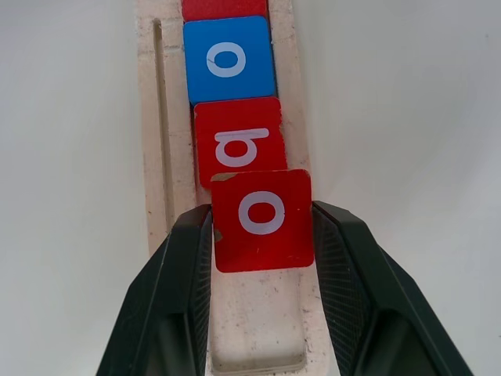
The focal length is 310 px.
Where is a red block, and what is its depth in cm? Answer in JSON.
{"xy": [261, 207], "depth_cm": 9.5}
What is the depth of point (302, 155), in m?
0.113
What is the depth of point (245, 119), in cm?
10.8
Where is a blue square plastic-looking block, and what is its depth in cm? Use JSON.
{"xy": [228, 50], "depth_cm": 11.0}
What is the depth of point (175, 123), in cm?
11.3
